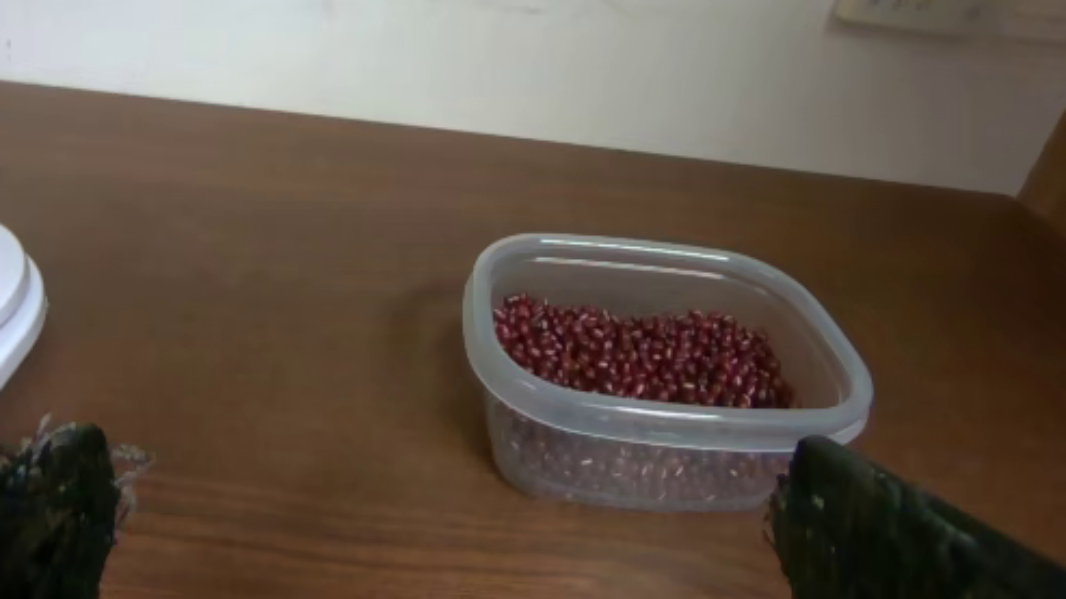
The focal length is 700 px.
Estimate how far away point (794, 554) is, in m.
0.09
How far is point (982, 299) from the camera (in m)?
0.49
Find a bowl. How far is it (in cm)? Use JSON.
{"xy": [593, 448], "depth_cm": 26.3}
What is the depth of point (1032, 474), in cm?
34.4
